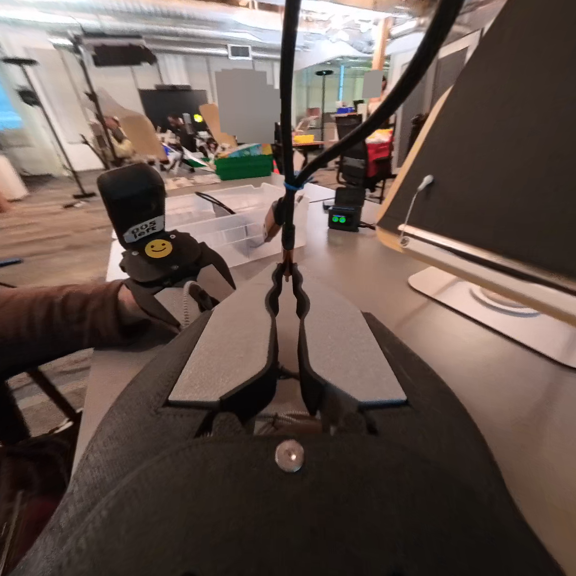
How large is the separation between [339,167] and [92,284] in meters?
3.031

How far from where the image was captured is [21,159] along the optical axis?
15.911 ft

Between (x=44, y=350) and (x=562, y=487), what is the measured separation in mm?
535

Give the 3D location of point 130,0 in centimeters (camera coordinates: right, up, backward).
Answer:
(-258.8, 471.7, -400.8)

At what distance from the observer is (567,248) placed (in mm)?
222

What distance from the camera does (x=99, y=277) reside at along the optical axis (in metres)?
2.026

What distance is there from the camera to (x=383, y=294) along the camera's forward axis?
0.384 meters

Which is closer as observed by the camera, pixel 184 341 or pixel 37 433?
pixel 184 341

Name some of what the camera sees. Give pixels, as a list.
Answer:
- black cable (286,123)

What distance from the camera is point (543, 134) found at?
0.248m

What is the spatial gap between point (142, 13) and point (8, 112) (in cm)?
295.7

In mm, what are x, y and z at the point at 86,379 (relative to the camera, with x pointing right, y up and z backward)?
(-986, -445, -1197)

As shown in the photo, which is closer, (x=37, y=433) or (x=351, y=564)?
(x=351, y=564)

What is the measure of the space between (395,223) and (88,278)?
96.49 inches

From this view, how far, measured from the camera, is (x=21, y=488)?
265 mm

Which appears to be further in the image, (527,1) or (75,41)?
(75,41)

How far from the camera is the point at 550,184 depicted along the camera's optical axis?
237 millimetres

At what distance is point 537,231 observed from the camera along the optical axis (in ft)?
0.782
